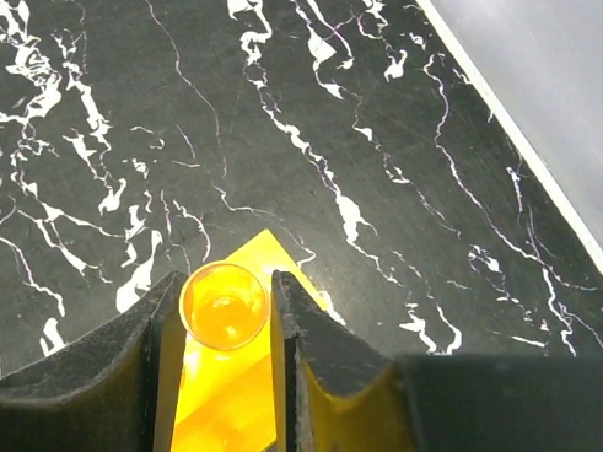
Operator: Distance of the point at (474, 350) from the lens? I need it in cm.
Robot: 29.7 centimetres.
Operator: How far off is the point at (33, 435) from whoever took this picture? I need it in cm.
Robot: 4.6 centimetres.
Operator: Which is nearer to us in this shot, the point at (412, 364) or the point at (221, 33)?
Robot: The point at (412, 364).
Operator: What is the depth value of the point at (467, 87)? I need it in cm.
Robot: 33.8 centimetres.
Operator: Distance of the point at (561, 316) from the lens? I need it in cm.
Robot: 30.6 centimetres.
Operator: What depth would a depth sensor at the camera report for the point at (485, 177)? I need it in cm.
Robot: 32.3 centimetres.
